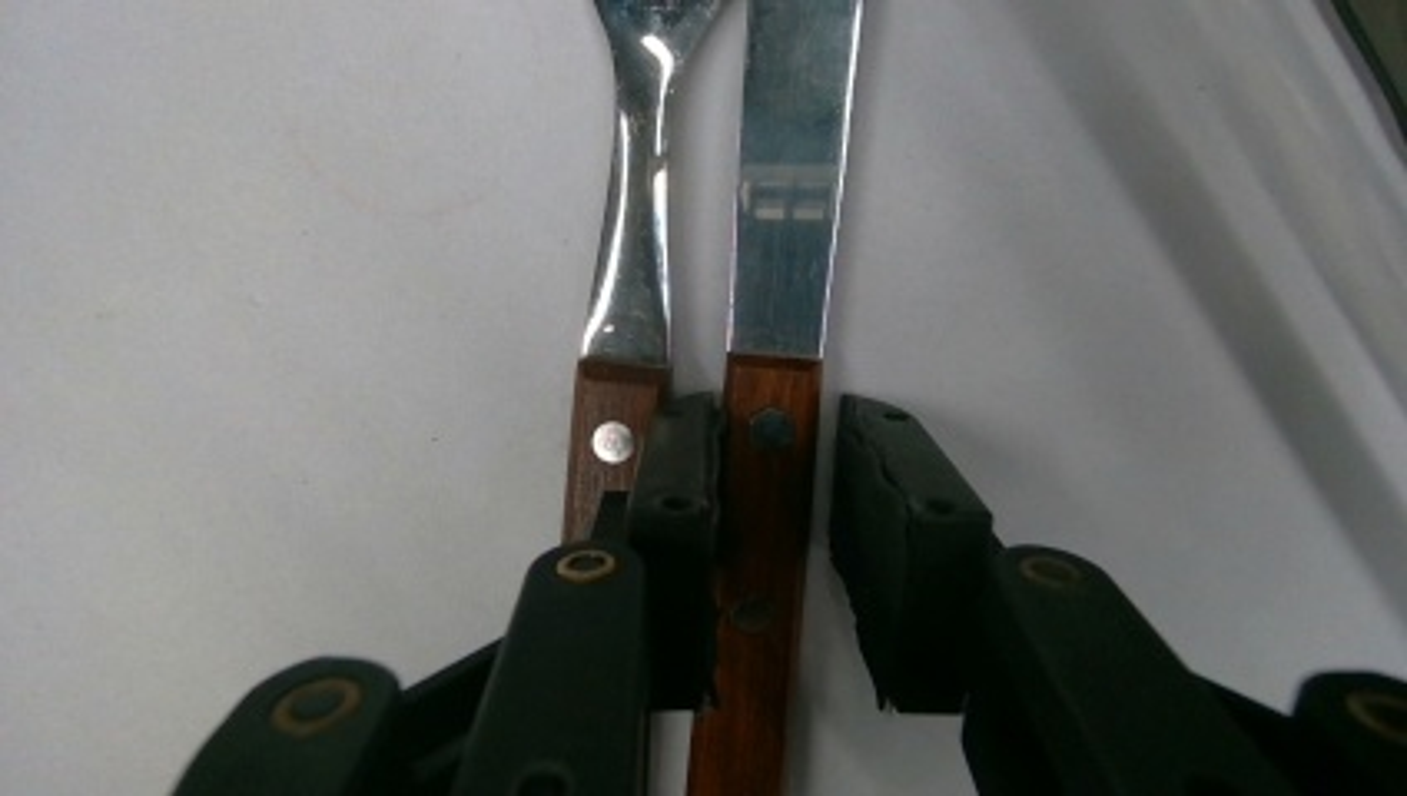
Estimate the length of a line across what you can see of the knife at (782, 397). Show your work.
Actual size ~ 1.1 cm
Edge pixels: (725, 393), (818, 401)
Size in pixels = sqrt((818 - 725)**2 + (401 - 393)**2) = 93 px
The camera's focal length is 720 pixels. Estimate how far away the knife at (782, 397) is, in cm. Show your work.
Depth = focal length * actual size / size in pixels = 720 * 1.1 / 93 = 8.5 cm
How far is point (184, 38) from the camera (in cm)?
10.0
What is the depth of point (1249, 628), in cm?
10.6
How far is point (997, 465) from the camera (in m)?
0.10
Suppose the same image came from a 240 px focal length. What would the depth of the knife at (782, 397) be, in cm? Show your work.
Depth = focal length * actual size / size in pixels = 240 * 1.1 / 93 = 2.8 cm
